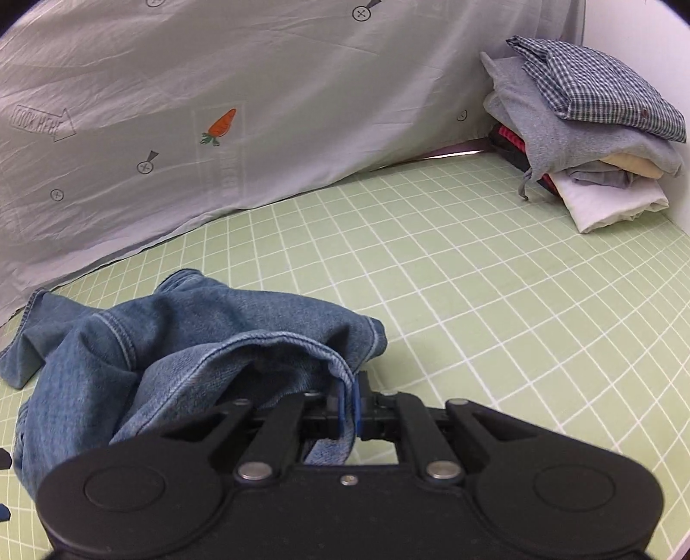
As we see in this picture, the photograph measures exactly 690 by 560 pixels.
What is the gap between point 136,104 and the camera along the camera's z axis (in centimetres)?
31.5

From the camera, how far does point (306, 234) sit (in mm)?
420

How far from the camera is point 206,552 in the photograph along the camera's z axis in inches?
1.30

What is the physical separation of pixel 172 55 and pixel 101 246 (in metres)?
0.358

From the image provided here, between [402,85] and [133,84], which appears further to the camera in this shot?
[402,85]

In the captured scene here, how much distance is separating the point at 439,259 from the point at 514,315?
0.363 feet

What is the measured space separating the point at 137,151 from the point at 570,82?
622mm

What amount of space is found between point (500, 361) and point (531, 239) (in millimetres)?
204

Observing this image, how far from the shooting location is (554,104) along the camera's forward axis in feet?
1.025

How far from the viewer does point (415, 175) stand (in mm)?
524

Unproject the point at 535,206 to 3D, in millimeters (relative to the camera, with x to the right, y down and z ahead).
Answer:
(284, -143, 426)

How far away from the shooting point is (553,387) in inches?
8.83

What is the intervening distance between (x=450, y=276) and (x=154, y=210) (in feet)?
1.575

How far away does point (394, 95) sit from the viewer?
0.437m

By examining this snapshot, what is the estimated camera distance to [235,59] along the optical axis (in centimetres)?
32.8

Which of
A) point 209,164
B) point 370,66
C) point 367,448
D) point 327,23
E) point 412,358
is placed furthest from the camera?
point 209,164

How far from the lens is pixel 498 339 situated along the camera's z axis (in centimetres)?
26.8

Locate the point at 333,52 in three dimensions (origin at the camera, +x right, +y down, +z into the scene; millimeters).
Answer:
(-28, -354, 362)

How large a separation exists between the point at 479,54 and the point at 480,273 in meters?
0.403

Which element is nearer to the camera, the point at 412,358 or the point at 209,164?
the point at 412,358

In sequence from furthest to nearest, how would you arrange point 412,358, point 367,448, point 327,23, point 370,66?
point 370,66 → point 327,23 → point 412,358 → point 367,448

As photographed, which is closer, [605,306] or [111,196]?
[605,306]

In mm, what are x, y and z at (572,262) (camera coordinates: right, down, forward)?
(273, -45, 329)
